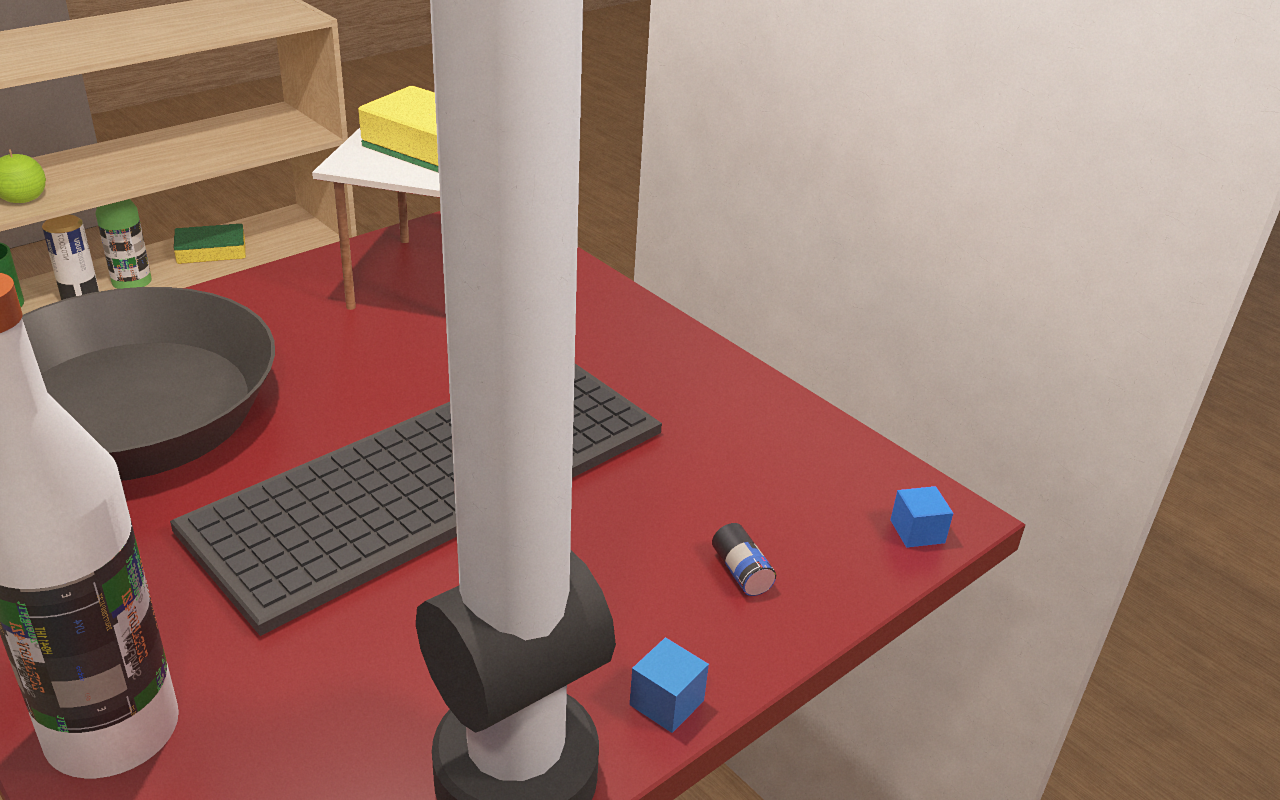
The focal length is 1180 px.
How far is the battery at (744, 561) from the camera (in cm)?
84.3
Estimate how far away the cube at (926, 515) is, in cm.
87.0
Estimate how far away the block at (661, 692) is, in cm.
73.0
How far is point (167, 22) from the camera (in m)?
1.686
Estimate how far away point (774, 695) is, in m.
0.754
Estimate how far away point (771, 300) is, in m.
1.381
